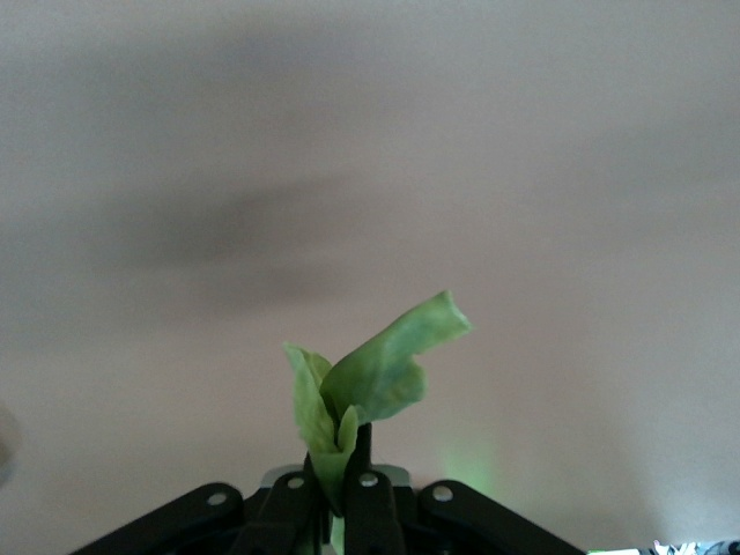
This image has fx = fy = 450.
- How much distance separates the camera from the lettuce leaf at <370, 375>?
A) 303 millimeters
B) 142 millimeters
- B)
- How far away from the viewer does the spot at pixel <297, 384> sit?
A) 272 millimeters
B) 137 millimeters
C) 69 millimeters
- B)
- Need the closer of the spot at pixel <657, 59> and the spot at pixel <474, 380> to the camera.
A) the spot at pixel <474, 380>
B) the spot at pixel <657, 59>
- B)
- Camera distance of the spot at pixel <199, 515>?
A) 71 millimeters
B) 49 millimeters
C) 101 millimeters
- C)
